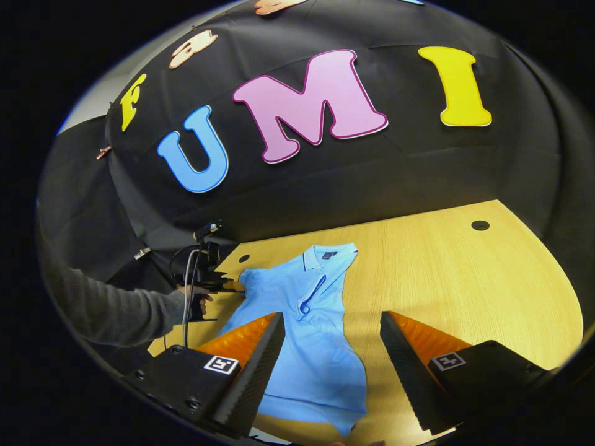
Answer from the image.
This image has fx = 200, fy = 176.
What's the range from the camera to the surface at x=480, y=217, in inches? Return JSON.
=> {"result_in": 14.9}
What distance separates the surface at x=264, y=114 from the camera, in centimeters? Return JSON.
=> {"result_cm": 47.3}
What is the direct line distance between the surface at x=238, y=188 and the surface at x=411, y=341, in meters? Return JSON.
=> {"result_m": 0.677}
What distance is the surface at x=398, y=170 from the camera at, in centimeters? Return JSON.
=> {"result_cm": 48.5}
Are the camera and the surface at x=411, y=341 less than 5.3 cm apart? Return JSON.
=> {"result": false}
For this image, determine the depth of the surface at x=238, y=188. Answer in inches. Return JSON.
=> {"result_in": 26.1}
